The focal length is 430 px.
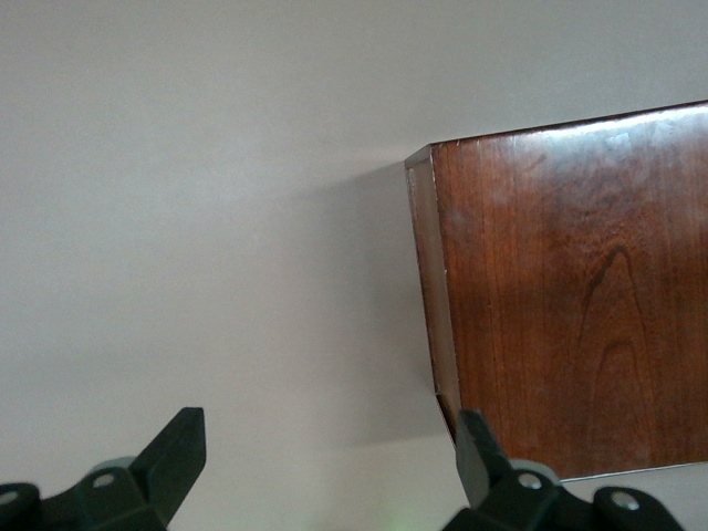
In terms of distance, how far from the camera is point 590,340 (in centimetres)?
39.5

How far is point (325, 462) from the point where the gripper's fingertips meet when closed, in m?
0.547

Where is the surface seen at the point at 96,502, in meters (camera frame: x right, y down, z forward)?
(-0.059, 0.052, 0.096)

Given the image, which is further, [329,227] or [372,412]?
[372,412]

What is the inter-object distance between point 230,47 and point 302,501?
0.668 meters

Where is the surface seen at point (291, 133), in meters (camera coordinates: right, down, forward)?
(-0.088, -0.182, 0.570)

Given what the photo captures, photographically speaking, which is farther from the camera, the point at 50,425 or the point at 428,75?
the point at 50,425

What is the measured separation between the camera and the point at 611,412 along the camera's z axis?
407mm

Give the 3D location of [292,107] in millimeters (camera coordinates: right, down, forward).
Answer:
(-86, -214, 564)

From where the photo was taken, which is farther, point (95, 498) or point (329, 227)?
point (329, 227)

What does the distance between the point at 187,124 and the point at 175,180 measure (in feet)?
0.253

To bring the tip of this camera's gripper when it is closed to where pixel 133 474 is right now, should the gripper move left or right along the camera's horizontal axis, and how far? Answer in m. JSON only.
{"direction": "left", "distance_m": 0.050}

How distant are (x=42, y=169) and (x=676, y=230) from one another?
751 millimetres

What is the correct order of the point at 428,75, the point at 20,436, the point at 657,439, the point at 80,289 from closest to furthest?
the point at 657,439
the point at 428,75
the point at 80,289
the point at 20,436

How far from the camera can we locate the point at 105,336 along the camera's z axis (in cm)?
62.5

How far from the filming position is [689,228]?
0.376 meters

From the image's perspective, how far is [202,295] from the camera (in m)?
0.612

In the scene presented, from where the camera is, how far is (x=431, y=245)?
44.5cm

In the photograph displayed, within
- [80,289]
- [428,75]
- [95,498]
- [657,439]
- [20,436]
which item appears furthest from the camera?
[20,436]

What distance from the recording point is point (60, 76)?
56.1 cm

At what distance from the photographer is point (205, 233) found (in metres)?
0.596

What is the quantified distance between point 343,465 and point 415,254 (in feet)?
1.123

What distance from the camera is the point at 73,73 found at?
55.9 cm

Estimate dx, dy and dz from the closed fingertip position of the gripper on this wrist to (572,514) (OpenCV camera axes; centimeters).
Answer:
(6.1, -0.5, -6.5)

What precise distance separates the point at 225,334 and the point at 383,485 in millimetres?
337

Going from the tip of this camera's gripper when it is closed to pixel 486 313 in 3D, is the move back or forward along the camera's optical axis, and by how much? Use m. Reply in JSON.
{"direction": "forward", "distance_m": 0.227}

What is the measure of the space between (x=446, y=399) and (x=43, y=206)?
0.602 metres
